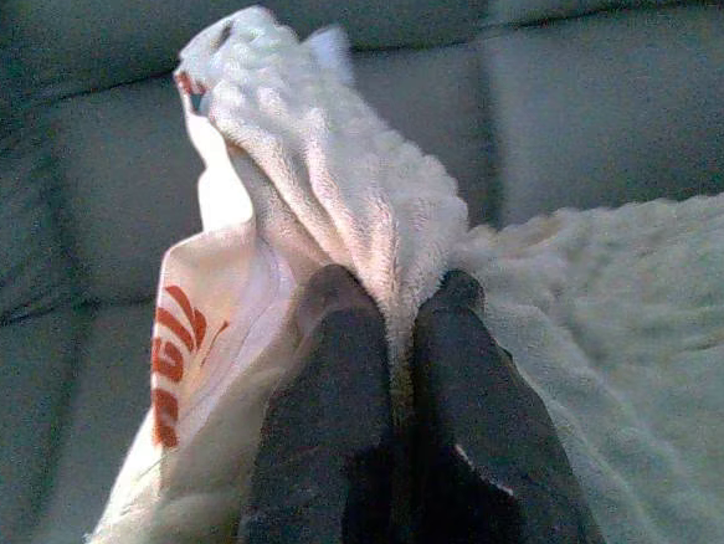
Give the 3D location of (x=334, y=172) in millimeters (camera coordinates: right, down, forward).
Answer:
(-6, -23, 114)

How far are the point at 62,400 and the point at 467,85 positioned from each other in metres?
0.604

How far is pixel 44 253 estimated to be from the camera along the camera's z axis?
0.585 m

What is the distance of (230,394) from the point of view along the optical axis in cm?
8.6

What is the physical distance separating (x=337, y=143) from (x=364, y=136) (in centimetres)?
1.4

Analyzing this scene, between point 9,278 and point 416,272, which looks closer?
point 416,272

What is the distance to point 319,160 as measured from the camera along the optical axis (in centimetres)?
11.6

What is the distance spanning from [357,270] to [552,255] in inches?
2.48

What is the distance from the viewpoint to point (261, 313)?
12.3 centimetres

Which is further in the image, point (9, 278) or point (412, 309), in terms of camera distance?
point (9, 278)

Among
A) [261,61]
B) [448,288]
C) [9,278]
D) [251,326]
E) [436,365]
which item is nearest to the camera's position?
[436,365]

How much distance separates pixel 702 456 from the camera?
0.093 metres

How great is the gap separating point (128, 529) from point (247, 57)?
0.501 feet

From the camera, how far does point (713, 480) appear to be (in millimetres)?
89

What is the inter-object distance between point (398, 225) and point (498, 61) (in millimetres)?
651

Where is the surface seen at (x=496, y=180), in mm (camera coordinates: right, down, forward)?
(187, -128, 708)

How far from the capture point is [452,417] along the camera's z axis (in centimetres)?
6.2

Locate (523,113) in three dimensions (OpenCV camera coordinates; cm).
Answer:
(21.8, -21.4, 68.1)

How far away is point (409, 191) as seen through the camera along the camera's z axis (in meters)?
0.117

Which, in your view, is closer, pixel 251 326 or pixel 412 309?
pixel 412 309

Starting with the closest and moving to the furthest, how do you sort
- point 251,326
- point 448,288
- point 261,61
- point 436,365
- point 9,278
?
1. point 436,365
2. point 448,288
3. point 251,326
4. point 261,61
5. point 9,278

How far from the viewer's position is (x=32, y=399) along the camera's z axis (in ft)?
1.664

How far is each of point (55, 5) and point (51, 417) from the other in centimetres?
41.4
